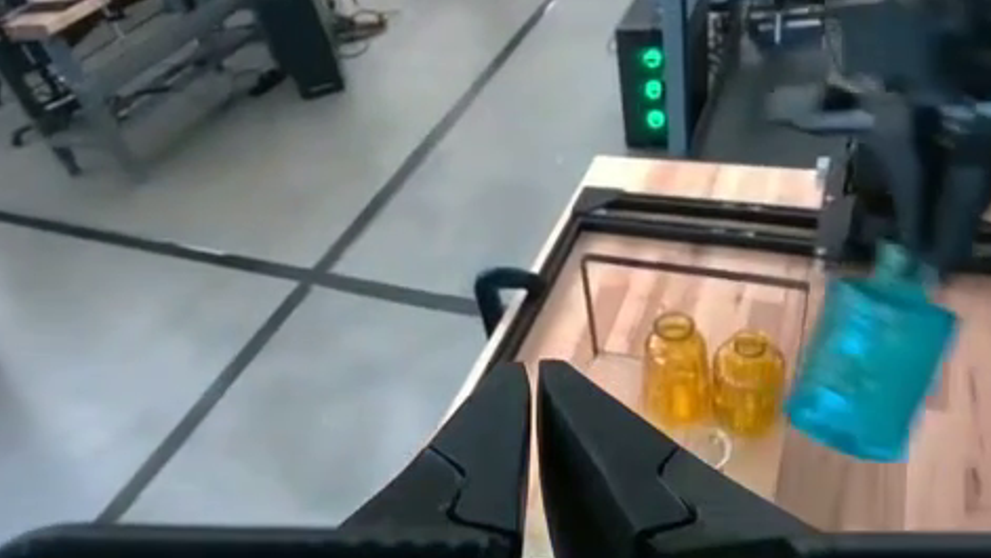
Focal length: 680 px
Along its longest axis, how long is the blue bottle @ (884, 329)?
around 10.1 cm

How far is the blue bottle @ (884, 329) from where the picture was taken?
Maybe 32.7 cm.

